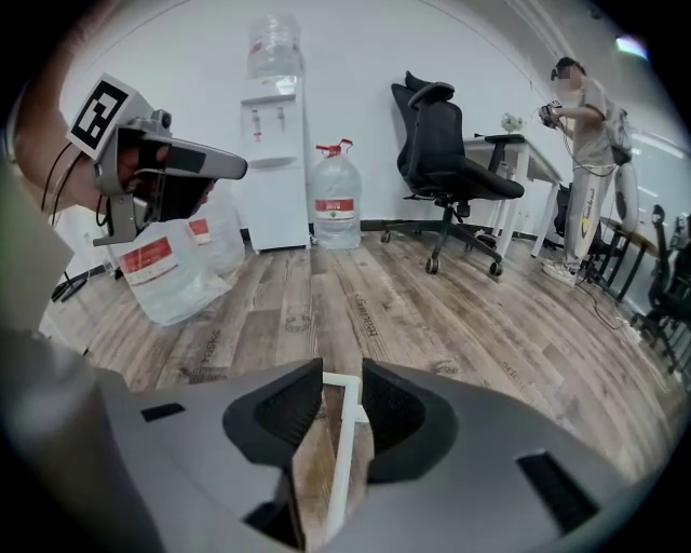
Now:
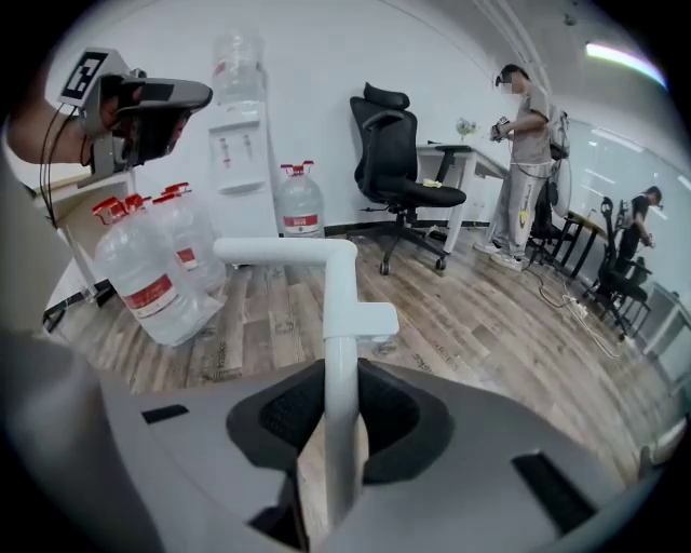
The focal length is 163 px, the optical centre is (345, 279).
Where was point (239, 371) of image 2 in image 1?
[225, 371]
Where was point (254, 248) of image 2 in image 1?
moved
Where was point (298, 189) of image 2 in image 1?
[334, 170]
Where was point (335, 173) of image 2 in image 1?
[374, 161]
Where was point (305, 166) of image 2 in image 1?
[342, 146]
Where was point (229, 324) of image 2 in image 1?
[231, 310]
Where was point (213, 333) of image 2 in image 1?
[210, 317]
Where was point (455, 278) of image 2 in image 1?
[512, 286]
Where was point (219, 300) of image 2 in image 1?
[228, 283]
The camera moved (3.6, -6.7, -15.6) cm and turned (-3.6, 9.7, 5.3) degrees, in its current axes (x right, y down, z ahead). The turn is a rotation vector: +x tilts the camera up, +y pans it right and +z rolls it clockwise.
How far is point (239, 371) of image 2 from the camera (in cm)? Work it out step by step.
In image 1: (225, 371)
Lens distortion: too large to triangulate
Depth ≈ 39.2 cm
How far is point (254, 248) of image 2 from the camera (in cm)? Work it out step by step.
In image 1: it moved, so can't triangulate
Depth ≈ 11.9 cm
